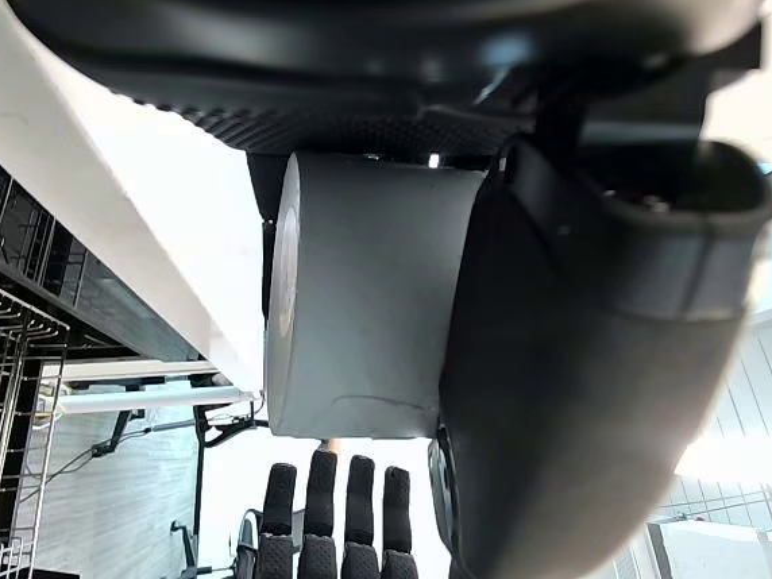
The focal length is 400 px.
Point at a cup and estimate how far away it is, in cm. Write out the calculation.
Position in the image: (373, 290)
Endpoints: (349, 438), (385, 162)
Span in the image = sqrt((385 - 349)^2 + (438 - 162)^2) = 278 px
Actual span ≈ 5.4 cm
Depth = focal length * actual span / span in the image = 400 * 5.4 / 278 = 7.8 cm
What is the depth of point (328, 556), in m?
0.18
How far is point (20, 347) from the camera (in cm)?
55.0
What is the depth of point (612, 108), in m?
0.04
